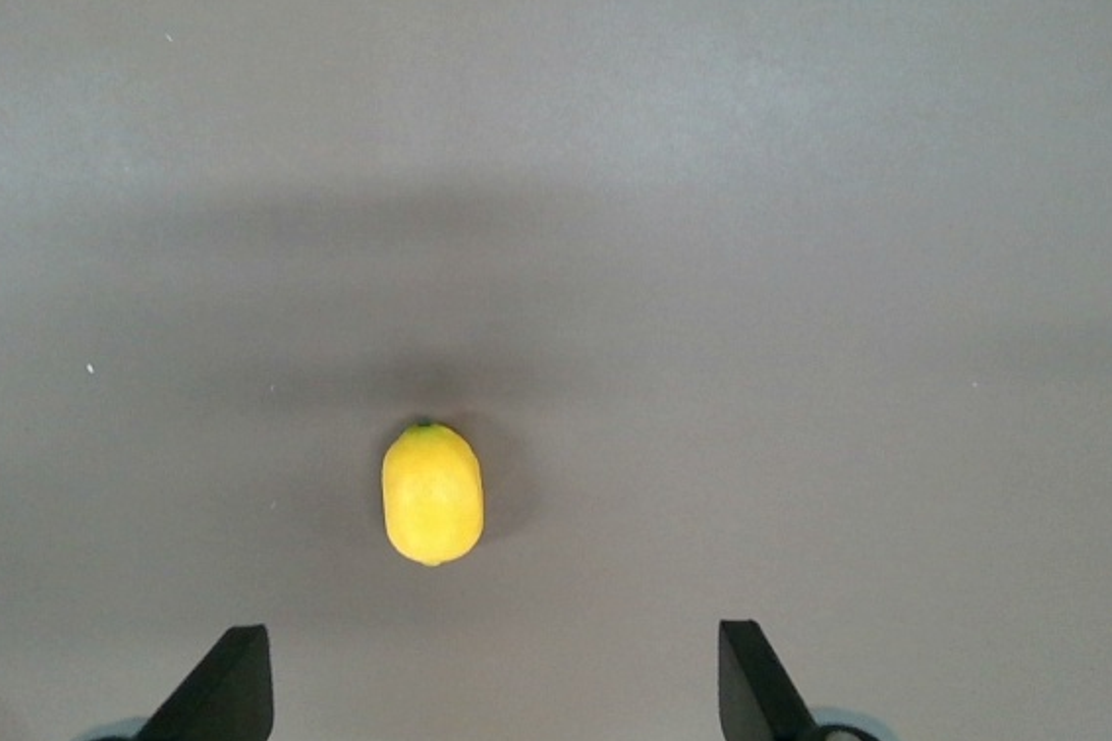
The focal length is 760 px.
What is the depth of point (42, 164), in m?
0.452
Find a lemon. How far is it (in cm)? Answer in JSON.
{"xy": [433, 488], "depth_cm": 43.8}
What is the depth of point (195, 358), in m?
0.482
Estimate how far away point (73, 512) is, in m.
0.513
